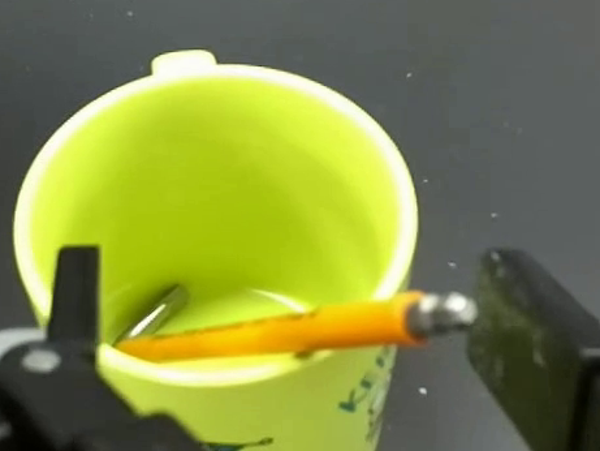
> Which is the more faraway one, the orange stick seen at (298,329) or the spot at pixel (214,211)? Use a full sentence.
Given the orange stick seen at (298,329) and the spot at pixel (214,211), the farther one from the lens is the spot at pixel (214,211).
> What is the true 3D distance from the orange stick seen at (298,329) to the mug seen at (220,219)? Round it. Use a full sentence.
As the crow flies, the orange stick seen at (298,329) to the mug seen at (220,219) is 4 inches.
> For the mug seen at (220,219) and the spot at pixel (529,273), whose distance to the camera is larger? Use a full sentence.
From the camera's viewpoint, the farther of the mug seen at (220,219) and the spot at pixel (529,273) is the mug seen at (220,219).
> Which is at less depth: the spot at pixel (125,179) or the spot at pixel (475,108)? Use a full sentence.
Looking at the spot at pixel (125,179) and the spot at pixel (475,108), the camera sits closer to the spot at pixel (125,179).
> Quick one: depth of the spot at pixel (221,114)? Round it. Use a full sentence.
The spot at pixel (221,114) appears at a camera distance of 9 inches.
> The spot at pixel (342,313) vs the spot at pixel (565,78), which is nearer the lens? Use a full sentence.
Of the spot at pixel (342,313) and the spot at pixel (565,78), nearest the camera position is the spot at pixel (342,313).
